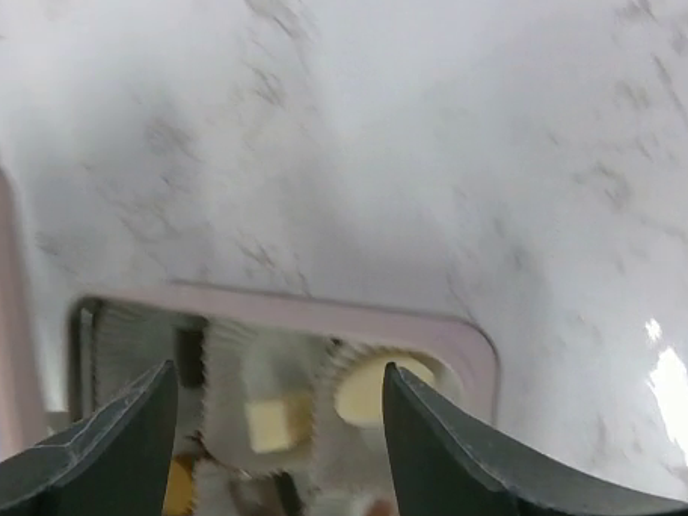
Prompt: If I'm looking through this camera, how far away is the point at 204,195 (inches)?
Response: 11.5 inches

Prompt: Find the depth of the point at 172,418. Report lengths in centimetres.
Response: 13.9 centimetres

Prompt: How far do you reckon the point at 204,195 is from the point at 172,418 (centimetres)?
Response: 17.0 centimetres

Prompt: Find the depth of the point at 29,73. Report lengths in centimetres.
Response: 33.8 centimetres

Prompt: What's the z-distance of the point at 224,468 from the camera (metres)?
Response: 0.258 metres

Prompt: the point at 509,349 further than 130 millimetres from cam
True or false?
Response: true

